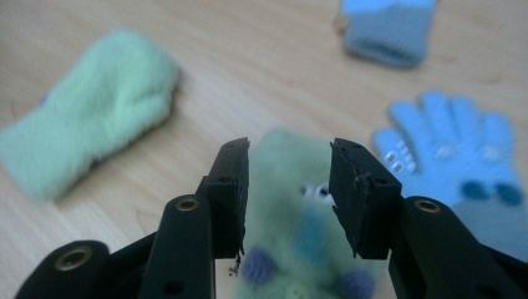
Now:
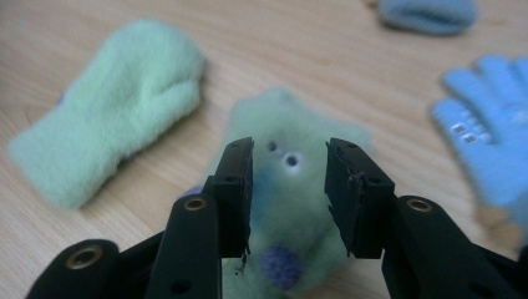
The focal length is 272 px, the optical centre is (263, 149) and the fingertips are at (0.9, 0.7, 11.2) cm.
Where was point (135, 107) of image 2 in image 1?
[109, 115]
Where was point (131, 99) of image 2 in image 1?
[106, 107]
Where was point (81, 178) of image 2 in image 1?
[56, 175]
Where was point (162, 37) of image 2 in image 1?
[140, 52]
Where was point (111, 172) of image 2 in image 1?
[84, 172]
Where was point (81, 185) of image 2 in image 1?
[56, 181]
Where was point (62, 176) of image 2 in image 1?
[39, 171]
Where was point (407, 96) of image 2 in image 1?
[356, 123]
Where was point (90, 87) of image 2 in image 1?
[71, 92]
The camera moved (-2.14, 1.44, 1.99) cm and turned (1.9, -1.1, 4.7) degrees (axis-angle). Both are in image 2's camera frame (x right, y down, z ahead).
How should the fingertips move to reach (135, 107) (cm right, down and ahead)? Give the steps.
Same point in image 1: (109, 115)
Lens distortion: small
With the camera's turn undone = (109, 115) rotated by (-1.9, 1.1, -4.7) degrees = (114, 137)
Shift in y = 137 - 107 = 30 px
Pixels from centre = 137 - 149 = -12 px
Depth = (focal length · move down - pixels from centre · move ahead) / shift = (272 · 1.44 - (-12) · 1.99) / 30 = (391.68 - (-23.88)) / 30 = 415.56 / 30 = 13.9 cm
Right of the camera = (x - centre x) · depth / focal length = (135 - 263) · 13.9 / 272 = -6.5 cm
Down from the camera = (y - centre y) · depth / focal length = (107 - 149) · 13.9 / 272 = -2.1 cm
Offset = (right, down, depth) - fingertips = (-6.5, -2.1, 13.9) - (0.9, 0.7, 11.2) = (-7.4, -2.8, 2.7) cm
If I closed now, would that point be between the fingertips? no
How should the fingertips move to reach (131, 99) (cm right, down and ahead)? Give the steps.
Same point in image 1: (106, 107)
Lens distortion: small
With the camera's turn undone = (106, 107) rotated by (-1.9, 1.1, -4.7) degrees = (111, 129)
Shift in y = 129 - 99 = 30 px
Pixels from centre = 129 - 149 = -20 px
Depth = (focal length · move down - pixels from centre · move ahead) / shift = (272 · 1.44 - (-20) · 1.99) / 30 = (391.68 - (-39.8)) / 30 = 431.48 / 30 = 14.4 cm
Right of the camera = (x - centre x) · depth / focal length = (131 - 263) · 14.4 / 272 = -7.0 cm
Down from the camera = (y - centre y) · depth / focal length = (99 - 149) · 14.4 / 272 = -2.6 cm
Offset = (right, down, depth) - fingertips = (-7.0, -2.6, 14.4) - (0.9, 0.7, 11.2) = (-7.9, -3.3, 3.2) cm
If I closed now, would that point be between the fingertips? no
